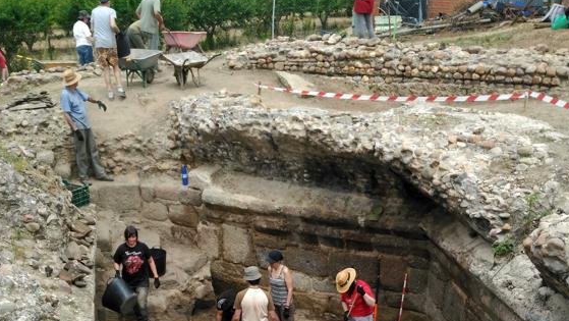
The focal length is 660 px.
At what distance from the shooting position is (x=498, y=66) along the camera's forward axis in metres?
9.64

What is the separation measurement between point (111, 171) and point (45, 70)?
4519 mm

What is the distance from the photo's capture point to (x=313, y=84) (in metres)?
10.6

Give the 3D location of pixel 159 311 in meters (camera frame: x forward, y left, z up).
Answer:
(7.33, 1.39, -1.68)

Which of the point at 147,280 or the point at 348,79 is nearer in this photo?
the point at 147,280

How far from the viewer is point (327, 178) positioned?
25.0ft

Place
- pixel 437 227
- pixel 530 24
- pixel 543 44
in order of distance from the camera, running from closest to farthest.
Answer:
pixel 437 227 < pixel 543 44 < pixel 530 24

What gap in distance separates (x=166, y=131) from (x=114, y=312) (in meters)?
2.78

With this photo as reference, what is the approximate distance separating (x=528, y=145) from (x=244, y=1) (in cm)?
1608

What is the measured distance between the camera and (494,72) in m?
9.67

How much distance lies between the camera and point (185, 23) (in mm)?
19879

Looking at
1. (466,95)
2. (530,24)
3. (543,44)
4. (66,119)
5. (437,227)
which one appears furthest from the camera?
(530,24)

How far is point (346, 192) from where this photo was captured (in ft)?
24.5

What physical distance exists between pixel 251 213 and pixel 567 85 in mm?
4975

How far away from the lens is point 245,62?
11517 millimetres

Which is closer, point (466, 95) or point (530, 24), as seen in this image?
point (466, 95)

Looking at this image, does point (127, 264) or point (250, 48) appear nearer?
point (127, 264)

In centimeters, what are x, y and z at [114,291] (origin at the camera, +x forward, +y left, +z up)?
(671, 174, -134)

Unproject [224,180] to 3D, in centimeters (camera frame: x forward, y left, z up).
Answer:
(836, 76, -26)

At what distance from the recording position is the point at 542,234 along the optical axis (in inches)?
179

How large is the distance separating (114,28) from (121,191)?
99.8 inches

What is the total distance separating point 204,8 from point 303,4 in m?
4.73

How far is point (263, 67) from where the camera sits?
11426 mm
